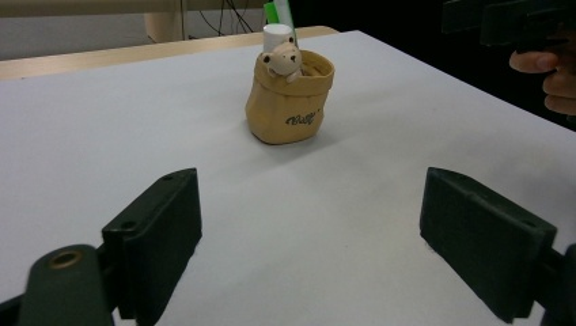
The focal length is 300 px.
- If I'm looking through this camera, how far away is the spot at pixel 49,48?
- 1810 mm.
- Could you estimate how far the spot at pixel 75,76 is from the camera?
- 347 mm.
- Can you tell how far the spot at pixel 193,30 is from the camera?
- 2016 mm.
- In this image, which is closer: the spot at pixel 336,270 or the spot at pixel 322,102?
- The spot at pixel 336,270.
